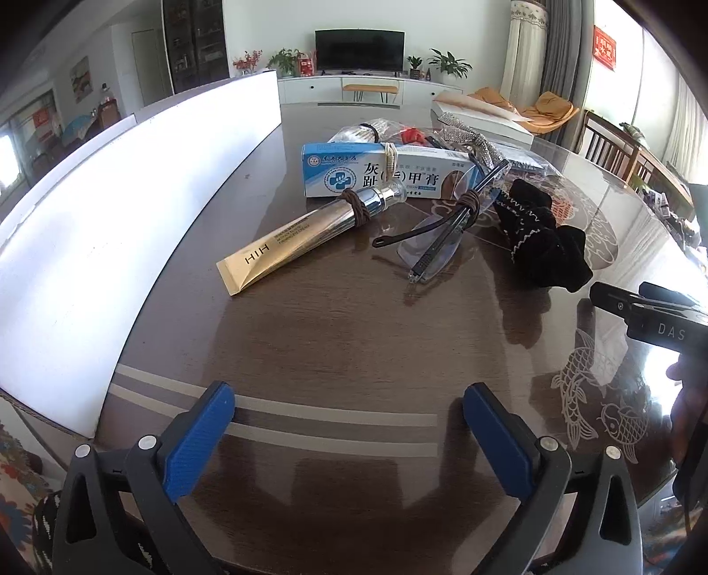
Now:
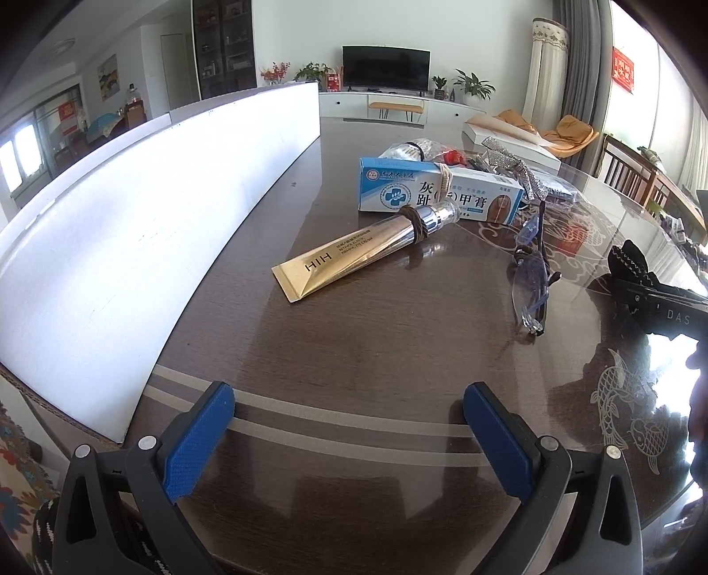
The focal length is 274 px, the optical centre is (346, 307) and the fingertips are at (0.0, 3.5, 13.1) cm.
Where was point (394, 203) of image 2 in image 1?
[339, 187]
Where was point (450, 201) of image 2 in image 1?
[397, 180]
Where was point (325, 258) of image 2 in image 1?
[263, 249]
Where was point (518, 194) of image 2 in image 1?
[474, 168]
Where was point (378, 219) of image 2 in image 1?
[320, 205]
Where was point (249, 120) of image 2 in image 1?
[200, 119]
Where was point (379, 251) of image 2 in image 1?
[317, 238]
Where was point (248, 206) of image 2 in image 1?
[200, 203]
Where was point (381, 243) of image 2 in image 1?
[319, 230]
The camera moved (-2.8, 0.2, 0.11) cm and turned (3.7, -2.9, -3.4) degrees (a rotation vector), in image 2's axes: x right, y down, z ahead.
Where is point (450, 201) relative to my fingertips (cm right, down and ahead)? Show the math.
Match in image 1: (397, 180)
Lens distortion: too large to triangulate
Estimated depth ~ 19.0 cm
Right of the camera ~ 8.1 cm
Down from the camera ~ -8.3 cm
From the fingertips = (right, down, depth) - fingertips = (8.1, -8.3, 19.0) - (0.0, 3.5, 13.1) = (8.1, -11.8, 5.9) cm
Is that point where the fingertips would close? no
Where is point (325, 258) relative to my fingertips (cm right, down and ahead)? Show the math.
Match in image 1: (263, 249)
Lens distortion: too large to triangulate
Estimated depth ~ 16.4 cm
Right of the camera = (x - centre x) * depth / focal length = (325 - 346) * 16.4 / 274 = -1.3 cm
Down from the camera = (y - centre y) * depth / focal length = (258 - 307) * 16.4 / 274 = -2.9 cm
From the fingertips = (right, down, depth) - fingertips = (-1.3, -2.9, 16.4) - (0.0, 3.5, 13.1) = (-1.3, -6.4, 3.3) cm
Is that point where the fingertips would close? no
